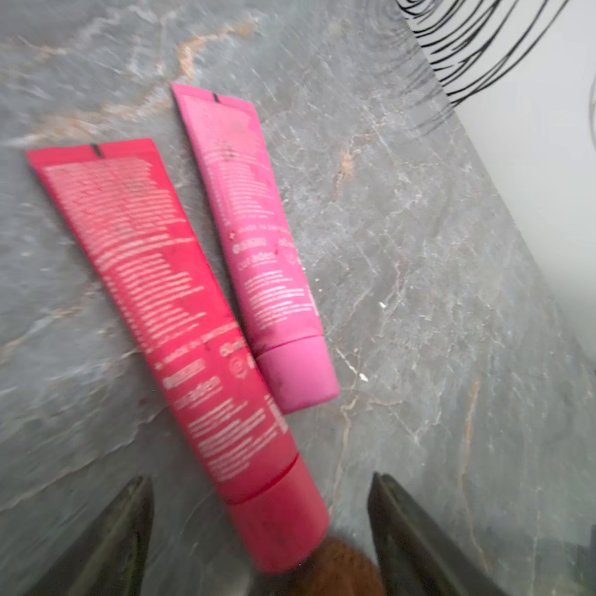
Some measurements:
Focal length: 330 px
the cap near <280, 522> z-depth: 9.9 cm
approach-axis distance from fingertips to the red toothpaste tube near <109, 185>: 6.1 cm
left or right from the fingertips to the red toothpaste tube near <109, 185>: left
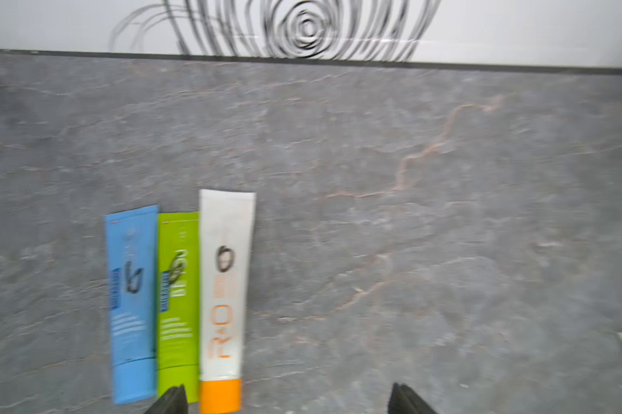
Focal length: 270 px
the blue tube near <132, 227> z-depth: 24.1 cm
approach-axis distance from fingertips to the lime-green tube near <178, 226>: 16.4 cm
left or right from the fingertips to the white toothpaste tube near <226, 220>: left
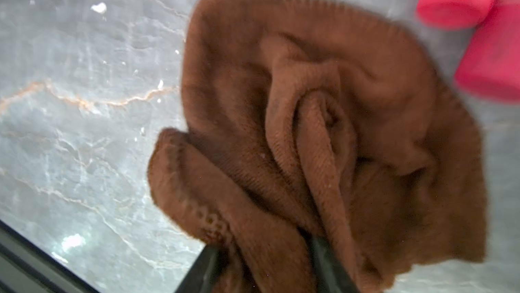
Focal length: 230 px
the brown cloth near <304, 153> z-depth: 9.0 cm
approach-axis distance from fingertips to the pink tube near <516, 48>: 2.9 cm
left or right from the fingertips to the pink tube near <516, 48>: right
